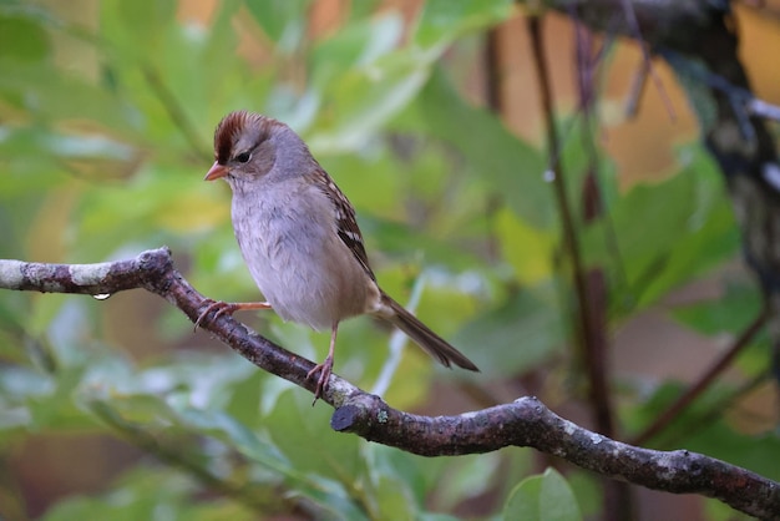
Check which of the spot at (553, 441) and the twig near (702, 382) is farther from the camera. The twig near (702, 382)
What's the range from the camera to the spot at (515, 157)? Roughly 69.1 cm
What distance is the bird from the camera at? Roughly 62.7 cm
What's the depth to the green leaf near (485, 148)? Roughly 68.5 cm
Guess how far the spot at (508, 340) is from the lens. Roughly 70.2 cm
Find the distance between the spot at (530, 192) and the camera. Roughly 69.9 cm
From the twig near (702, 382), how far is the spot at (508, 340)? Roughly 9.4 cm
